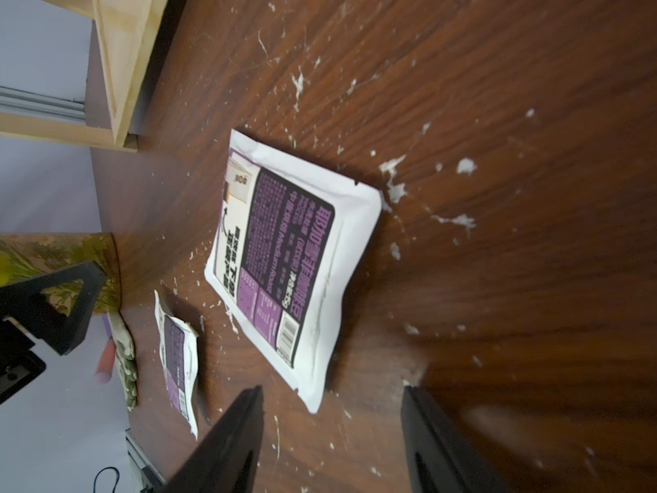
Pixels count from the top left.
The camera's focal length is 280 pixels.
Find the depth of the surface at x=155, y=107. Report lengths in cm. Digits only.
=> 28.5
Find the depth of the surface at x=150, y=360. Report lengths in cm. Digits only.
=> 37.9
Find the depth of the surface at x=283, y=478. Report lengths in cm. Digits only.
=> 16.4
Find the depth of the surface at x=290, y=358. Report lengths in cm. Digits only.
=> 13.3
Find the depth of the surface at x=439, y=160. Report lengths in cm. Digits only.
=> 9.0
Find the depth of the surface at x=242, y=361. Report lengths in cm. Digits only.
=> 19.0
